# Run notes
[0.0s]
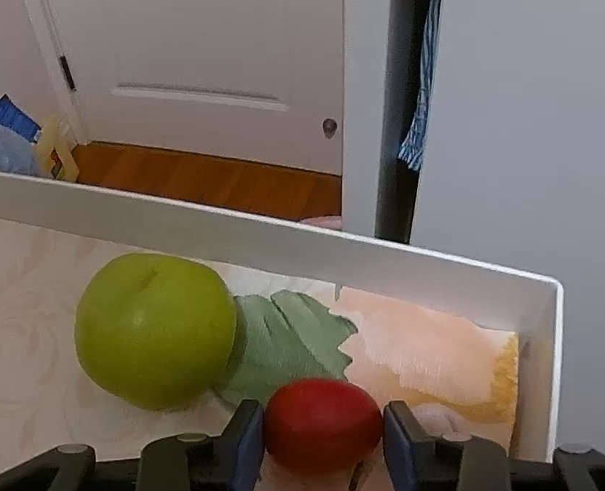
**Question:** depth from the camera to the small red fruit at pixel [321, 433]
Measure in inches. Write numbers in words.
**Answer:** Five inches

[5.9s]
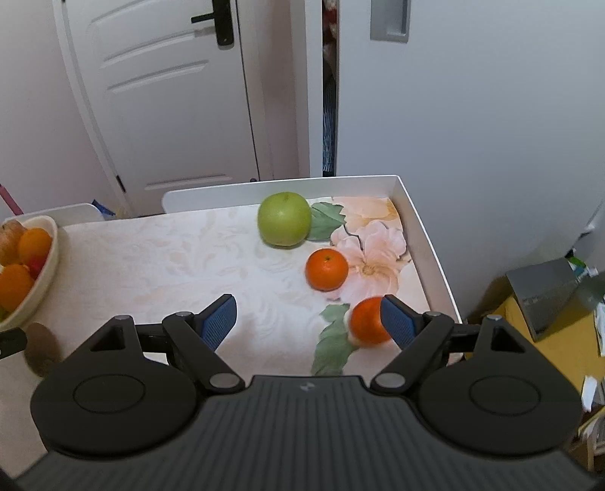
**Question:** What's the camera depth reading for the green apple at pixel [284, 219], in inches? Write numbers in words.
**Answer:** Ten inches

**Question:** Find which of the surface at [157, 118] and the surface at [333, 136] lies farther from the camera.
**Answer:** The surface at [157, 118]

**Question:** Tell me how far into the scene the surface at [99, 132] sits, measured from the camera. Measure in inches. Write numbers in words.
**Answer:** Forty inches

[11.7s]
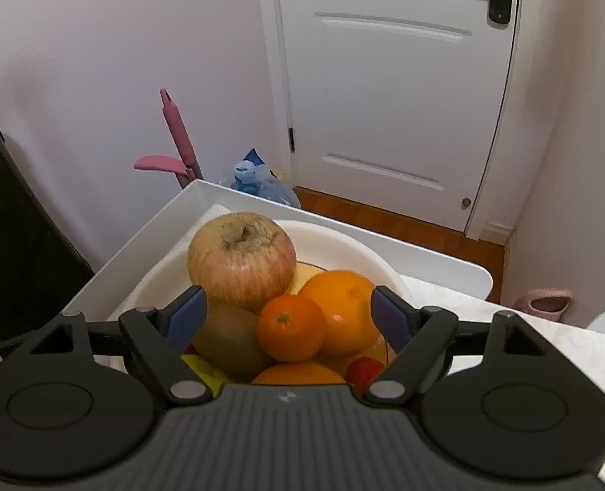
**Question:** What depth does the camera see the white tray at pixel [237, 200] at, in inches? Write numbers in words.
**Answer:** Twelve inches

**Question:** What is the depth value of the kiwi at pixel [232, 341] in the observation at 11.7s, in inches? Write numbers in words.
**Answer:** Seven inches

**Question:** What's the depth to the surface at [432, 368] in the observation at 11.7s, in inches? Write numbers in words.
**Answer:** Three inches

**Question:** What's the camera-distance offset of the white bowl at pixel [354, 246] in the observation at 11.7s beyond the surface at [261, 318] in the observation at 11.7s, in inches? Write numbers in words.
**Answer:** Three inches

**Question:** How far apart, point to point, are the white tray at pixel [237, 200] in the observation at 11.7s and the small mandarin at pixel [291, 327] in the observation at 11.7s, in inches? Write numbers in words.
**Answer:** Six inches

